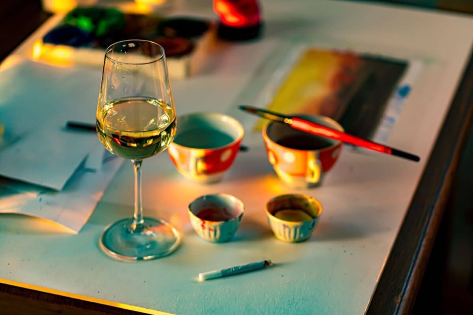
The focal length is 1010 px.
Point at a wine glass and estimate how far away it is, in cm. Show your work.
Position in the image: (136, 138)
Opposite edges: (134, 39), (140, 258)
Span in the image = sqrt((140 - 134)^2 + (258 - 39)^2) = 219 px
Physical span: about 19.6 cm
Distance = focal length * physical span / span in the image = 1010 * 19.6 / 219 = 90.4 cm
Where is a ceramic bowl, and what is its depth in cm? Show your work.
Position in the image: (205, 145)
Opposite edges: (179, 172), (233, 118)
Span in the image = sqrt((233 - 179)^2 + (172 - 118)^2) = 76 px
Physical span: about 7.9 cm
Distance = focal length * physical span / span in the image = 1010 * 7.9 / 76 = 105.0 cm
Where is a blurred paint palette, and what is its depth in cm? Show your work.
Position in the image: (118, 26)
Opposite edges: (36, 42), (213, 38)
Span in the image = sqrt((213 - 36)^2 + (42 - 38)^2) = 177 px
Physical span: about 22.5 cm
Distance = focal length * physical span / span in the image = 1010 * 22.5 / 177 = 128.4 cm
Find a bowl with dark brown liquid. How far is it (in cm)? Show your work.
Position in the image: (301, 151)
Opposite edges: (266, 147), (338, 157)
Span in the image = sqrt((338 - 266)^2 + (157 - 147)^2) = 73 px
Physical span: about 7.3 cm
Distance = focal length * physical span / span in the image = 1010 * 7.3 / 73 = 101.0 cm
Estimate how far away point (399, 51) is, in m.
1.33
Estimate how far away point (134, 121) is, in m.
0.90
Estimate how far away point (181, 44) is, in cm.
125.7
